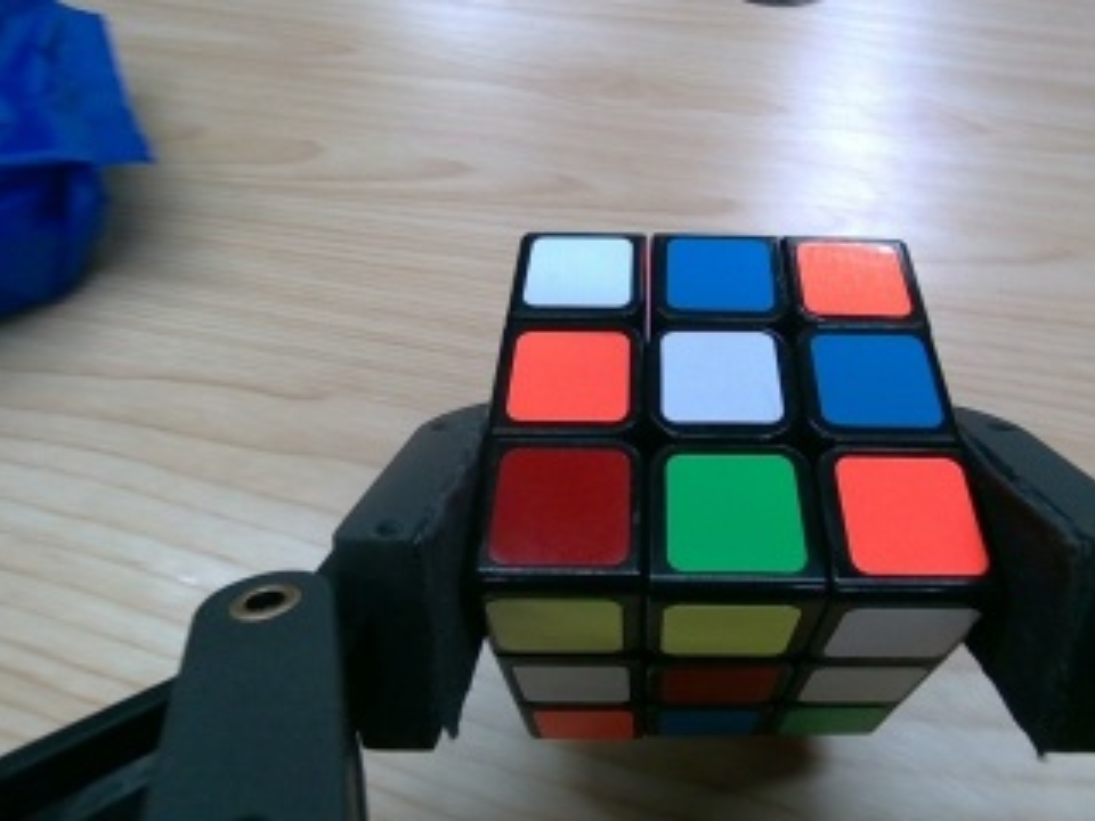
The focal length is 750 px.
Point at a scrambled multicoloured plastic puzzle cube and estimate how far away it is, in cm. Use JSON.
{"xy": [730, 555], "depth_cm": 7.1}
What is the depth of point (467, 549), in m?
0.077
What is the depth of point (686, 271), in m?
0.093
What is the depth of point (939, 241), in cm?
21.7
